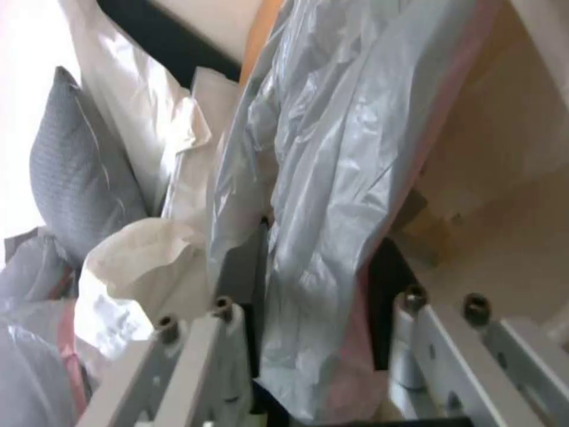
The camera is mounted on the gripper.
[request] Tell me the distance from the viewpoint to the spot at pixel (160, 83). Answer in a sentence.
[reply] In this image, the depth of the spot at pixel (160, 83) is roughly 67.6 centimeters.
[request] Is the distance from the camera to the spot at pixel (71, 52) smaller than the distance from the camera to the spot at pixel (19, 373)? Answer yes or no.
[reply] no
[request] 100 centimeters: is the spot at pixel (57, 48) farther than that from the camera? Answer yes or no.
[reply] no
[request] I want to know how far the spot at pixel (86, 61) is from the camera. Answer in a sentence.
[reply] The spot at pixel (86, 61) is at a depth of 63.6 centimeters.
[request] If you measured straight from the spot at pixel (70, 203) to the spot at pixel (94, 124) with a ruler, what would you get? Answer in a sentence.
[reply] In the real scene, the spot at pixel (70, 203) and the spot at pixel (94, 124) are separated by 13.9 centimeters, point to point.
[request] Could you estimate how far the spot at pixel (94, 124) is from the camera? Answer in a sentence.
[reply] The camera is separated from the spot at pixel (94, 124) by 62.7 centimeters.
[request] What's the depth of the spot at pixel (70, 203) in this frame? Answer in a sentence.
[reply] The camera sees the spot at pixel (70, 203) at a depth of 61.4 centimeters.
